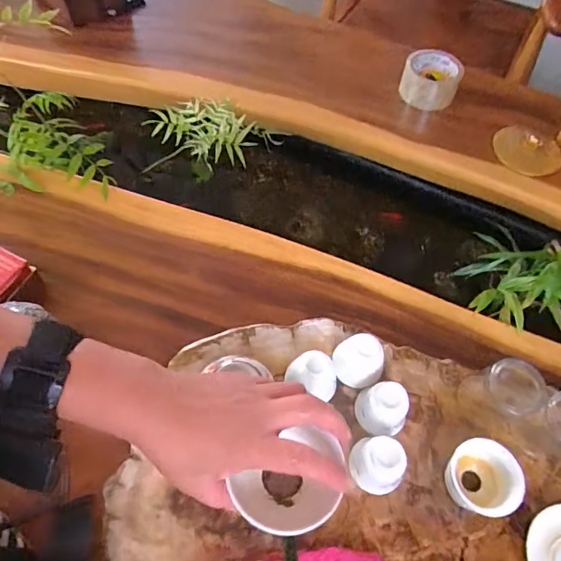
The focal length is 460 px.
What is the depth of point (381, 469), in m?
0.40
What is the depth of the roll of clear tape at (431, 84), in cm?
79.0
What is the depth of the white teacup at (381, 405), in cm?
44.5
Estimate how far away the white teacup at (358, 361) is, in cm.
46.5
